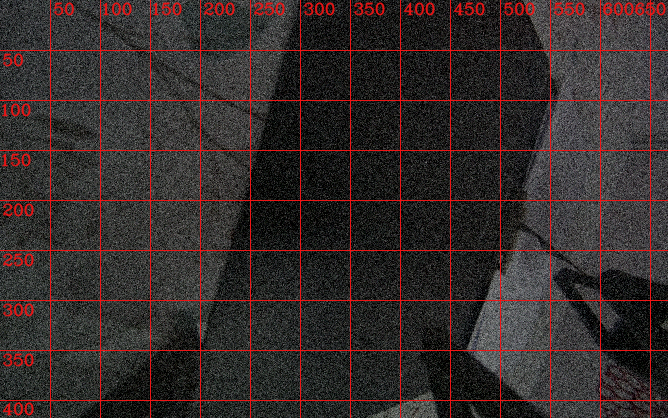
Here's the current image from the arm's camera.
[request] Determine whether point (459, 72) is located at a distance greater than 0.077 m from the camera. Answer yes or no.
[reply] Yes
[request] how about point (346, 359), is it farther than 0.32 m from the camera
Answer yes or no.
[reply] No
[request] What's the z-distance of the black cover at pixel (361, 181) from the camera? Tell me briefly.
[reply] Along the camera's viewing axis, the black cover at pixel (361, 181) is 0.122 m out.
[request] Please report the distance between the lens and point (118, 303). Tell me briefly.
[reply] Point (118, 303) sits 0.078 m from the camera.
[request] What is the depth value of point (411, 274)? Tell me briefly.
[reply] Relative to the camera, point (411, 274) sits at a depth of 0.164 m.
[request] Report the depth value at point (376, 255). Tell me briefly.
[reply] Looking through the camera, point (376, 255) is about 0.140 m away.
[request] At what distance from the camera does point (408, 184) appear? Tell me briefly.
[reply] The range from the camera to point (408, 184) is 0.143 m.
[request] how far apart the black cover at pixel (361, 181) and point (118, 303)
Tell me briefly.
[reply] The black cover at pixel (361, 181) and point (118, 303) sit about 0.109 m from each other.
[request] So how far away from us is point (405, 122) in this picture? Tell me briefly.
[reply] Point (405, 122) is at a depth of 0.131 m.
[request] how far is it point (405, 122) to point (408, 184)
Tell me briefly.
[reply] The straight-line distance between point (405, 122) and point (408, 184) is 0.035 m.
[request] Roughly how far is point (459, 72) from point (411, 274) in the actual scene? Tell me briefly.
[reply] The vector from point (459, 72) to point (411, 274) has a length of 0.127 m.
